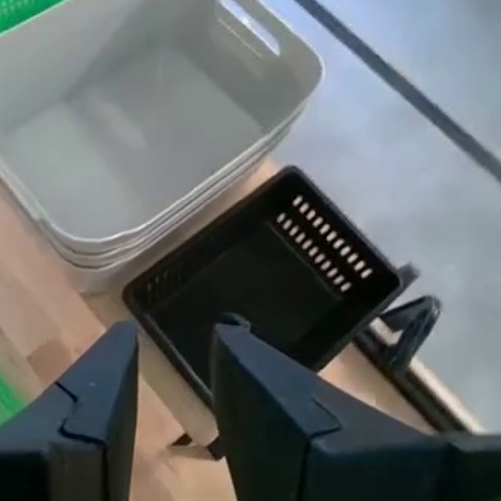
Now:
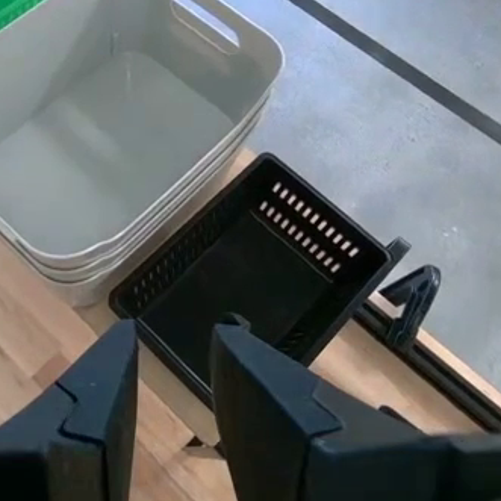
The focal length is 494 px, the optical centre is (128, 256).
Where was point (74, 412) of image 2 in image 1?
on the gripper
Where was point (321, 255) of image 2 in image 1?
[333, 272]
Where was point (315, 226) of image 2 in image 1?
[331, 243]
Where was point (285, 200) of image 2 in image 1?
[304, 214]
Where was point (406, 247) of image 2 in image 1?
[415, 274]
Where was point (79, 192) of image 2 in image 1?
[102, 181]
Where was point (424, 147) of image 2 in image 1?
[433, 181]
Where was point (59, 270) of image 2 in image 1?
[79, 253]
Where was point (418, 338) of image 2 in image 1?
[411, 365]
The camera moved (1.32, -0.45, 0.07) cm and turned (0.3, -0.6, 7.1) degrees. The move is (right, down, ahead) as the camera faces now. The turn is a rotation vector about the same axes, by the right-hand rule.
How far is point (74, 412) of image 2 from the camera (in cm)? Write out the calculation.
In image 1: it moves with the camera, so can't triangulate
Depth ≈ 6.5 cm
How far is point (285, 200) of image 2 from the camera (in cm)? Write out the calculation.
In image 1: (304, 214)
Lens distortion: small
Corrected for the turn = (304, 214) rotated by (-0.3, 0.6, -7.1) degrees = (303, 195)
Shift in x = 303 − 285 = 18 px
Pixels from centre = 303 − 128 = 175 px
Depth = (focal length × move right − pixels from centre × move ahead) / shift = (494 × 1.32 − 175 × 0.07) / 18 = (652.08 − 12.25) / 18 = 639.83 / 18 = 35.5 cm
